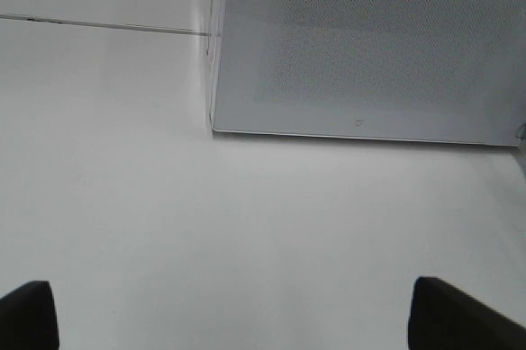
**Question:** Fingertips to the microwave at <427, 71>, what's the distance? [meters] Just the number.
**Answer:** 0.413

